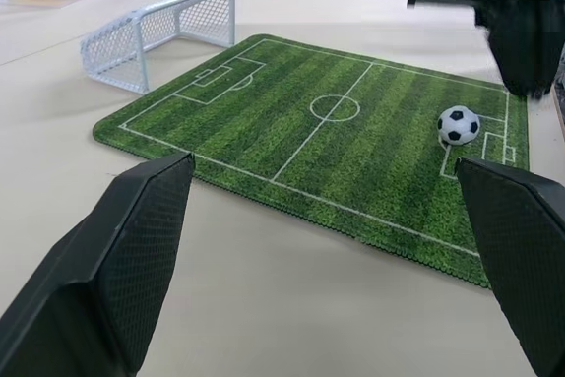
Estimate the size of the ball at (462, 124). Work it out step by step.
Physical span: about 2.4 cm
Edges: (438, 129), (479, 121)
Span in pixels = sqrt((479 - 438)^2 + (129 - 121)^2) = 42 px
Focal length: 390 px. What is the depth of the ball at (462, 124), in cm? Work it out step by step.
Distance = focal length * physical span / span in pixels = 390 * 2.4 / 42 = 22.3 cm
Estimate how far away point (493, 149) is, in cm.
22.3
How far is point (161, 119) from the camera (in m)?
0.240
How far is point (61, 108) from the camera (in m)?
0.255
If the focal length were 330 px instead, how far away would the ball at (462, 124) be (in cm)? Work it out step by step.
Distance = focal length * physical span / span in pixels = 330 * 2.4 / 42 = 18.9 cm
